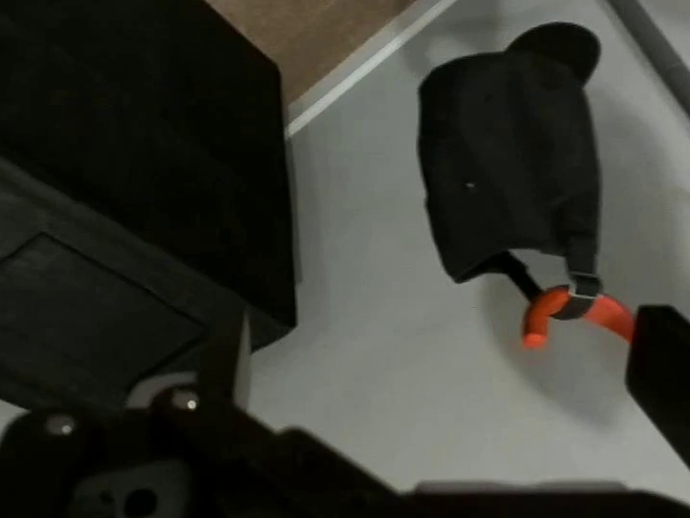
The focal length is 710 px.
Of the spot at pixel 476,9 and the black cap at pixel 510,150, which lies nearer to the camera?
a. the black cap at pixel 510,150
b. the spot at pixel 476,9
a
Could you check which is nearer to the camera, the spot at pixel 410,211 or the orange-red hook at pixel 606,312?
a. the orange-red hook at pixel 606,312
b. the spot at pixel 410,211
a
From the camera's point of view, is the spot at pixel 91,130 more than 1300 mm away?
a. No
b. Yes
a
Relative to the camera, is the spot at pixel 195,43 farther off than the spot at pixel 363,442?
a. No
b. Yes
b
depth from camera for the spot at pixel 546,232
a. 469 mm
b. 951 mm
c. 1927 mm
a
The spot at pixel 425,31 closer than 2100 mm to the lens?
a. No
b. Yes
b
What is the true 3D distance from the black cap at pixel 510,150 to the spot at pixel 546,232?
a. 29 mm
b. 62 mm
b
